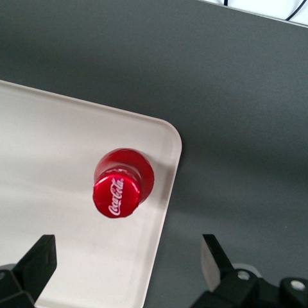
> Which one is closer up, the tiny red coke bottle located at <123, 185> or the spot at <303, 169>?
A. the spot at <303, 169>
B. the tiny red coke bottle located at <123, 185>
B. the tiny red coke bottle located at <123, 185>
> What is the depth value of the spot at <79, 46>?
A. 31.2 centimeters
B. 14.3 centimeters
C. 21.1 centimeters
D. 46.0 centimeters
A. 31.2 centimeters
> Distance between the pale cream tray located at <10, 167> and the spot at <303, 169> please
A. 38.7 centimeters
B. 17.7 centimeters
A. 38.7 centimeters
